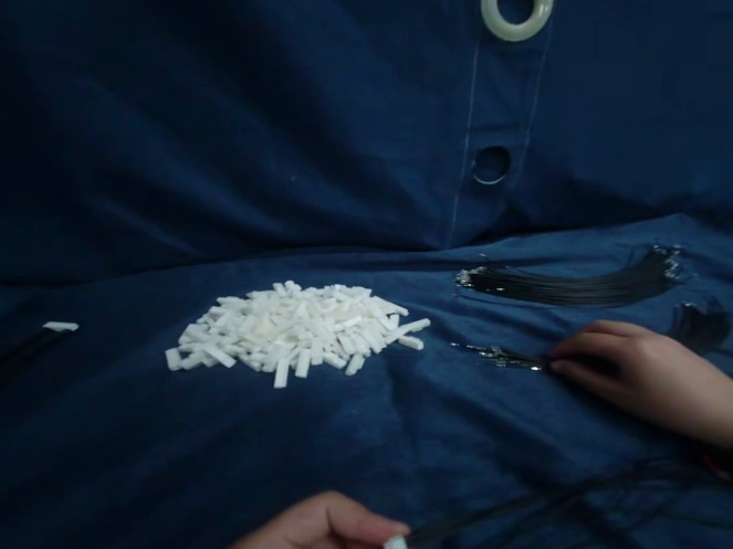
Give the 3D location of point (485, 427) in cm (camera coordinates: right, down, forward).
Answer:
(8.2, 14.0, 22.7)

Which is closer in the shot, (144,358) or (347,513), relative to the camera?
(347,513)

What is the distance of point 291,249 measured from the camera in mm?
443

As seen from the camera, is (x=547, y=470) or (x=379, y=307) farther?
(x=379, y=307)

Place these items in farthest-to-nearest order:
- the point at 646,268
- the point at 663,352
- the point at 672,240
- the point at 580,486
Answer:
1. the point at 672,240
2. the point at 646,268
3. the point at 663,352
4. the point at 580,486

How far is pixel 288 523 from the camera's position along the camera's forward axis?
5.99 inches

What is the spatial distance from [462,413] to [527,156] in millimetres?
365

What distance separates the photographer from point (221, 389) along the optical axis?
11.34 inches

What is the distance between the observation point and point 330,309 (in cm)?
34.1

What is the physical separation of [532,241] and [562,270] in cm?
9.1

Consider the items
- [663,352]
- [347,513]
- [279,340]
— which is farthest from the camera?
[279,340]

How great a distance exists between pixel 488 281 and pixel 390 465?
27.9 cm

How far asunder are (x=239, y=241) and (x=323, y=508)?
355 mm

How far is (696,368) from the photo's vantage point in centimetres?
19.5

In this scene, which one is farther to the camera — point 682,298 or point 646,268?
point 646,268

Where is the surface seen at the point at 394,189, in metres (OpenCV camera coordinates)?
(0.033, -0.124, 0.393)

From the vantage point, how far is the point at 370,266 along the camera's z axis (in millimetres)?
443

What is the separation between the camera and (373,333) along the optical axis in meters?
0.322

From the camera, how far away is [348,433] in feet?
0.775

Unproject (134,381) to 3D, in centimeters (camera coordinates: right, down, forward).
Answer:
(-18.9, 11.8, 30.6)

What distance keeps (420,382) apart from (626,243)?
0.417 metres

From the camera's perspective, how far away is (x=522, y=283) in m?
0.399

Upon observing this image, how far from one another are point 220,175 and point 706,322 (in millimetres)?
522
